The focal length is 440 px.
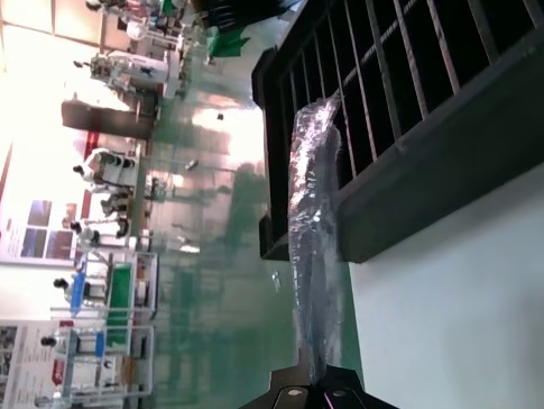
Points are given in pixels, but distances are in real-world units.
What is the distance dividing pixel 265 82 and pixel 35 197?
25.525 feet

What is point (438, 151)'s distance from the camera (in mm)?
378

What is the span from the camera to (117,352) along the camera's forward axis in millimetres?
6265

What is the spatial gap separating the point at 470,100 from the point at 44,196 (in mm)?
8180

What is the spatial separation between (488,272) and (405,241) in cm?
13.9

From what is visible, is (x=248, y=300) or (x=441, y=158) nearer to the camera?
(x=441, y=158)

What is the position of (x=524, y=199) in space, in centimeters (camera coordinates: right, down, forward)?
(25.1, -0.5, 42.4)

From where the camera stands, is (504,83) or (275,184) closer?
(504,83)

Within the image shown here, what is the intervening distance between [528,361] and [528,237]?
4.56 inches

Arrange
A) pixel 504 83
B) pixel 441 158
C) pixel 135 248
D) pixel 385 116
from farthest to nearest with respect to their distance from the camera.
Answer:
pixel 135 248 → pixel 385 116 → pixel 441 158 → pixel 504 83

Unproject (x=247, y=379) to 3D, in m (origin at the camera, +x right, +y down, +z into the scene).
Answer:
(-0.178, 1.276, 3.233)

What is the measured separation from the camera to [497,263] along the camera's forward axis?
1.454 feet

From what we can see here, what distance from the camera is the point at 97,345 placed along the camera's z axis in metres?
6.259

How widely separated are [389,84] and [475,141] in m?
0.138

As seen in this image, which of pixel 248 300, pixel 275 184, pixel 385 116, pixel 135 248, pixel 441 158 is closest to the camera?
pixel 441 158

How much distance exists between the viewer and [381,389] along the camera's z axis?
580 millimetres

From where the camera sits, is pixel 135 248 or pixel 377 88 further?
pixel 135 248

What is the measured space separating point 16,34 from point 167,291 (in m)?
4.816

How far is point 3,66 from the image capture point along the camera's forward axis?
7551mm

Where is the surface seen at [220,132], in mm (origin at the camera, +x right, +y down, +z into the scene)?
(-515, -731, 4476)

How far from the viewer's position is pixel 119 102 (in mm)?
7732

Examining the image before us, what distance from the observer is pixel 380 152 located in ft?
1.612

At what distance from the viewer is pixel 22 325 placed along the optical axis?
265.85 inches
